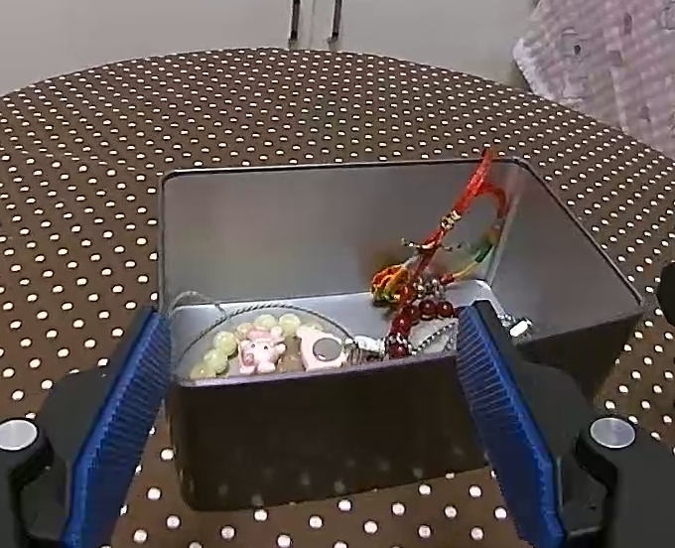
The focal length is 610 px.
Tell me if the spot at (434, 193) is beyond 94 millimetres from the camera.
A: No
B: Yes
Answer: B
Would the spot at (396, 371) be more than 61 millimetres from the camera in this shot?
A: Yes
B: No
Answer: A
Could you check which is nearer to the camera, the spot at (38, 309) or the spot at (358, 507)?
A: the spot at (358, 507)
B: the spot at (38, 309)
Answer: A
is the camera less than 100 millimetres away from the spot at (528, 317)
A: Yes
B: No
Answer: B
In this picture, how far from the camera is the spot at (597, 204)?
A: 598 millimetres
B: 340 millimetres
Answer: B
